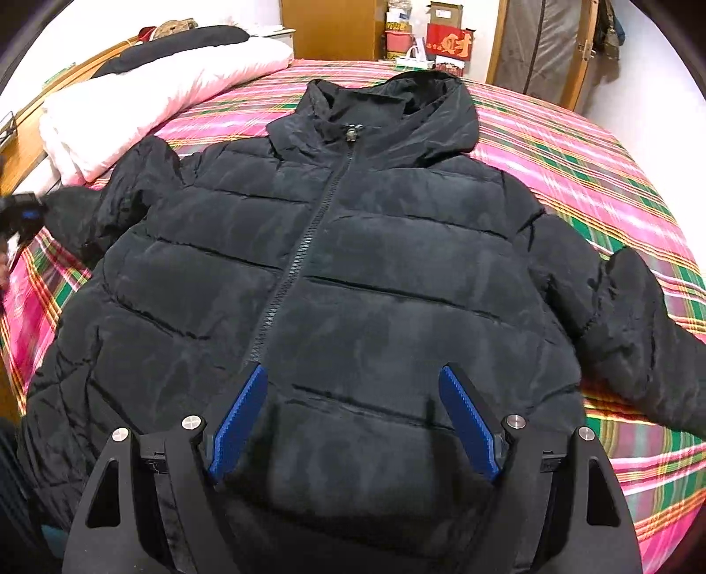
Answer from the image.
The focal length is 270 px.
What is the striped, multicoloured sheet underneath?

A black puffer jacket

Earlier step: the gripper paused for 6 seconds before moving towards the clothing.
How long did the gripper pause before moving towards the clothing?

The gripper paused for 6 seconds.

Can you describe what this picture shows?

A black puffer jacket is spread out on a bed with a colourful striped sheet, with two gripper fingers in the foreground and folded bedding and boxes behind.

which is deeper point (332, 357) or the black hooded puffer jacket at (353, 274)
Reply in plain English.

The black hooded puffer jacket at (353, 274) is the farther one.

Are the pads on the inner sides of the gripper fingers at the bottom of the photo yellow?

No, the pads on the gripper fingers are blue.

